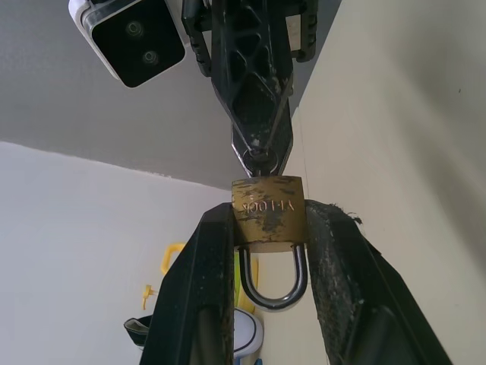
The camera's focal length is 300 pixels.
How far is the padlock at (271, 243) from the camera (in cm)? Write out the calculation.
Real size ≈ 4.2 cm
Edge pixels: (268, 176), (275, 310)
Size in pixels = √((275 - 268)² + (310 - 176)²) = 134 px
Depth = focal length × real size / size in pixels = 300 × 4.2 / 134 = 9.4 cm
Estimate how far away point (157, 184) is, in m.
0.869
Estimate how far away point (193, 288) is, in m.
0.062
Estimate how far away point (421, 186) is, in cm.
21.5
